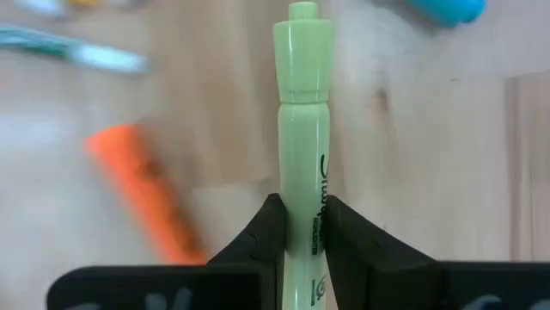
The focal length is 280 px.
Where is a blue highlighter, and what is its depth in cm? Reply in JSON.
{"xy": [455, 13], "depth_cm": 10.7}
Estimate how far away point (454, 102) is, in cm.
12.6
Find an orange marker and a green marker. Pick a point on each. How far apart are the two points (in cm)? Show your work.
Orange marker: at (117, 147), depth ≈ 13.0 cm
Green marker: at (304, 34), depth ≈ 7.6 cm
Gap in the image plane ≈ 8.7 cm
Depth gap = 13.0 - 7.6 = 5.4 cm
Distance = sqrt(gap in the image plane^2 + depth gap^2) = sqrt(8.7^2 + 5.4^2) = 10.2 cm
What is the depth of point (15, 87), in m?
0.141
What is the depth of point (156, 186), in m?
0.143
